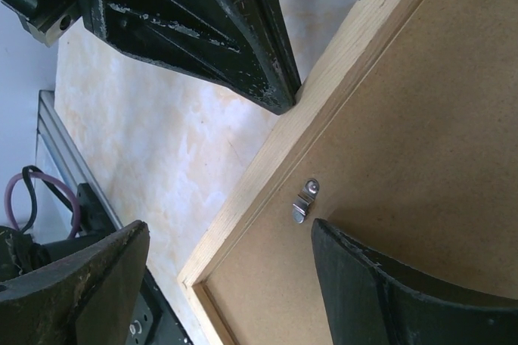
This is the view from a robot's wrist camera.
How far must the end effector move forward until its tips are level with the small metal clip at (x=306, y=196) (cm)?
1.4 centimeters
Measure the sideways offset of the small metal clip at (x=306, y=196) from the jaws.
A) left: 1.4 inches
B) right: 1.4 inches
B)
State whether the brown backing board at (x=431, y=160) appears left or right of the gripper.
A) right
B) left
A)
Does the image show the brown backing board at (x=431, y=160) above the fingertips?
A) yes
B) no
A)
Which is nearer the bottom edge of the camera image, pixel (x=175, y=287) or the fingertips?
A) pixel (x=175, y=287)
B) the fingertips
A)
